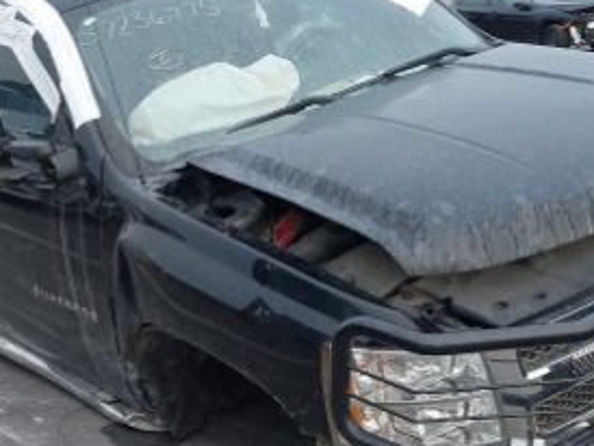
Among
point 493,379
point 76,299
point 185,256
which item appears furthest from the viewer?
point 76,299

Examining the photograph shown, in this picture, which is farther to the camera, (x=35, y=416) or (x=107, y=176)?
(x=35, y=416)

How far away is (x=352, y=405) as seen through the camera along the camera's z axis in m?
3.06

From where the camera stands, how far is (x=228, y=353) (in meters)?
3.42

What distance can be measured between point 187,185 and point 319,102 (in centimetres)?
66

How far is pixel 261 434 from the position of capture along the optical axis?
4.50 metres

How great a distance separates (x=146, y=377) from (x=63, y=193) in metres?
0.69

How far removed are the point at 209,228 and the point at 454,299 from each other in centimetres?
79

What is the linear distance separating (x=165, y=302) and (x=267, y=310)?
0.50 metres

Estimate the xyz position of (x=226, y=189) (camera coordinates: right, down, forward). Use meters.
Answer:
(-0.22, -0.10, 3.63)

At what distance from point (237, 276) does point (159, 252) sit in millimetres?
371

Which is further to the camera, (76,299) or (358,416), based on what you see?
(76,299)

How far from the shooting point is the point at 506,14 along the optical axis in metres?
20.0

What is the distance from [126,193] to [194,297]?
0.49 m

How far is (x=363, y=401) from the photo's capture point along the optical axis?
296 centimetres

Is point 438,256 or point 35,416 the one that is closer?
point 438,256

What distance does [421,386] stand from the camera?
3.01m

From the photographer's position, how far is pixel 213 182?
366 centimetres

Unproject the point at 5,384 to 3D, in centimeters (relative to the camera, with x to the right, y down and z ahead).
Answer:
(-132, 73, 524)

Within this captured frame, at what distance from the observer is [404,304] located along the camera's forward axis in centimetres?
308

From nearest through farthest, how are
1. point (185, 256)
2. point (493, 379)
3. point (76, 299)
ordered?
point (493, 379)
point (185, 256)
point (76, 299)

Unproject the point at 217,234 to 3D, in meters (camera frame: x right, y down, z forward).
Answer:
(-0.23, 0.04, 3.42)

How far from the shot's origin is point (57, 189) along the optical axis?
4030mm
